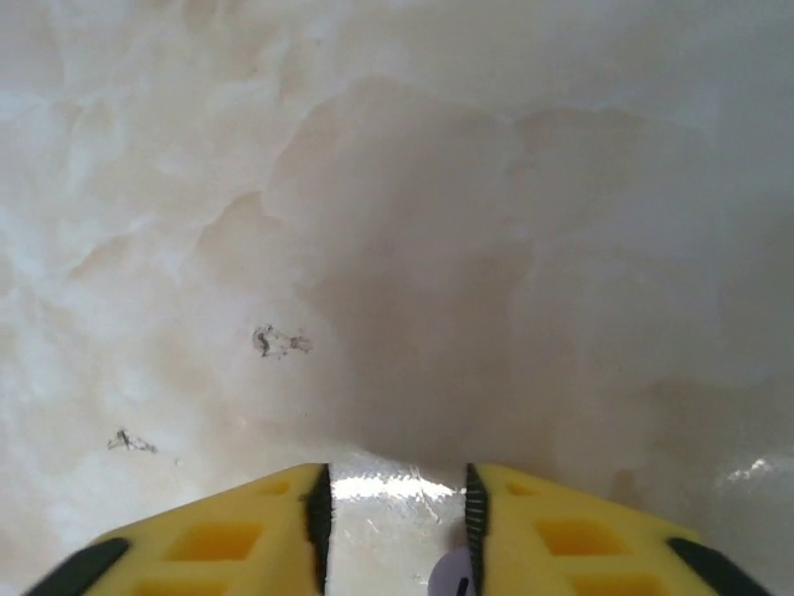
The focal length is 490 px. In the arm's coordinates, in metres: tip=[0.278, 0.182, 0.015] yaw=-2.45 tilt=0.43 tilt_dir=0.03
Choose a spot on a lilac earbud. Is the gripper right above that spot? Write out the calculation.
Lilac earbud: pixel (450, 565)
Where the gripper would land: (411, 470)
Error right in the picture ≈ 0.009 m
Error up in the picture ≈ -0.018 m
Picture right, in the arm's axes = (cos(yaw), sin(yaw)) = (cos(-2.45), sin(-2.45)) = (-0.770, -0.638)
Picture up, in the arm's axes = (-sin(yaw), cos(yaw)) = (0.638, -0.770)
Move = error right · picture right + error up · picture up = 0.009 · (-0.770, -0.638) + (-0.018) · (0.638, -0.770) = (-0.018, 0.008) m
Goal = tip + move = (0.278, 0.182) + (-0.018, 0.008) = (0.260, 0.190) m
Distance to move = √((-0.018)² + 0.008²) = 0.01970 m
Lined up (within 0.02 m)? 0.01970 < 0.02, so yes
